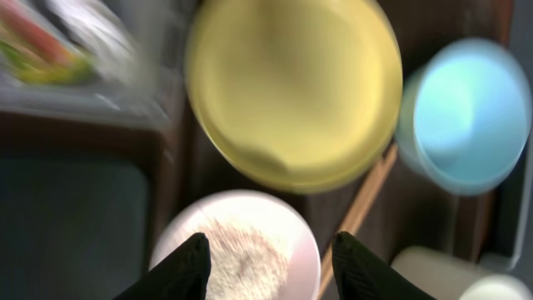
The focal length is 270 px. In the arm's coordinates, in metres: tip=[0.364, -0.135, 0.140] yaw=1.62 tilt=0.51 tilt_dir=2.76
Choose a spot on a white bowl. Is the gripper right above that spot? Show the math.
White bowl: at (260, 209)
Going straight down, the gripper lands at: (231, 192)
Error right in the picture ≈ 0.022 m
Error up in the picture ≈ -0.014 m
Picture right, in the arm's axes = (cos(yaw), sin(yaw)) = (cos(1.62), sin(1.62)) = (-0.049, 0.999)
Picture up, in the arm's axes = (-sin(yaw), cos(yaw)) = (-0.999, -0.049)
Move = error right × picture right + error up × picture up = 0.022 × (-0.049, 0.999) + (-0.014) × (-0.999, -0.049) = (0.013, 0.023) m
New position = tip + move = (0.364, -0.135) + (0.013, 0.023) = (0.377, -0.112) m
Length of the move = √(0.013² + 0.023²) = 0.026 m
Lined up (within 0.02 m)? 0.026 ≥ 0.02, so no
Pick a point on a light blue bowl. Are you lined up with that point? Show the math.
Light blue bowl: at (461, 134)
Going straight down, the gripper lands at: (231, 192)
Error right in the picture ≈ 0.230 m
Error up in the picture ≈ 0.052 m
Picture right, in the arm's axes = (cos(yaw), sin(yaw)) = (cos(1.62), sin(1.62)) = (-0.049, 0.999)
Picture up, in the arm's axes = (-sin(yaw), cos(yaw)) = (-0.999, -0.049)
Move = error right × picture right + error up × picture up = 0.230 × (-0.049, 0.999) + 0.052 × (-0.999, -0.049) = (-0.063, 0.227) m
New position = tip + move = (0.364, -0.135) + (-0.063, 0.227) = (0.301, 0.092) m
Length of the move = √((-0.063)² + 0.227²) = 0.236 m
Lined up (within 0.02 m)? 0.236 ≥ 0.02, so no
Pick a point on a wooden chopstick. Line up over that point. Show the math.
Wooden chopstick: at (365, 197)
Going straight down, the gripper lands at: (231, 192)
Error right in the picture ≈ 0.128 m
Error up in the picture ≈ -0.010 m
Picture right, in the arm's axes = (cos(yaw), sin(yaw)) = (cos(1.62), sin(1.62)) = (-0.049, 0.999)
Picture up, in the arm's axes = (-sin(yaw), cos(yaw)) = (-0.999, -0.049)
Move = error right × picture right + error up × picture up = 0.128 × (-0.049, 0.999) + (-0.010) × (-0.999, -0.049) = (0.004, 0.128) m
New position = tip + move = (0.364, -0.135) + (0.004, 0.128) = (0.368, -0.007) m
Length of the move = √(0.004² + 0.128²) = 0.128 m
Lined up before moving (within 0.02 m)? 0.128 ≥ 0.02, so no
